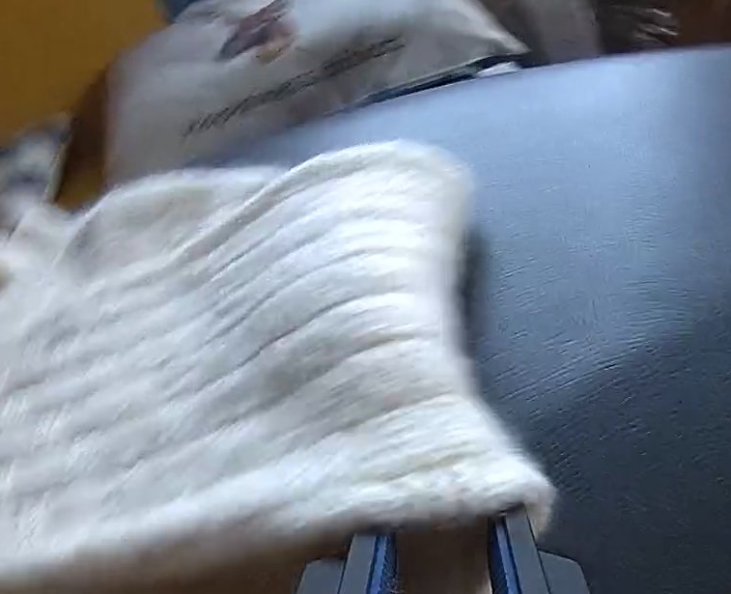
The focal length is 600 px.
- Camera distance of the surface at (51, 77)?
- 32.2in
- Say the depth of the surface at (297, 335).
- 5.6in
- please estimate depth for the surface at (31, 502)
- 5.9in
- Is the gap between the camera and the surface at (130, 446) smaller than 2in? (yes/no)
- No
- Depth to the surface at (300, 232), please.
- 6.6in
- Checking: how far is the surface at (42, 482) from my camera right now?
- 6.0in
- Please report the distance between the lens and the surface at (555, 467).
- 5.2in
